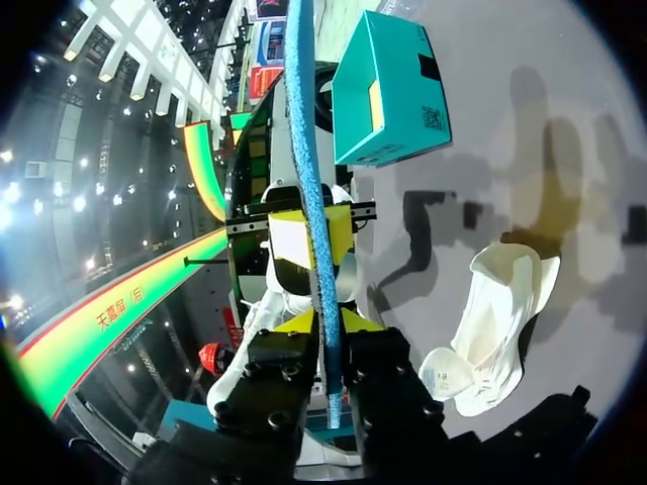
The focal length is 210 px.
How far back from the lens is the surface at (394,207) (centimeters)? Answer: 57.3 cm
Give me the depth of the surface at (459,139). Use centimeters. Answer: 29.3 cm
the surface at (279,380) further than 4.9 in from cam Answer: no
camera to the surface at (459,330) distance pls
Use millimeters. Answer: 208 mm
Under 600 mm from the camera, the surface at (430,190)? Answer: yes
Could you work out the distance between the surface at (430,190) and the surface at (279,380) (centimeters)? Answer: 43.6 cm
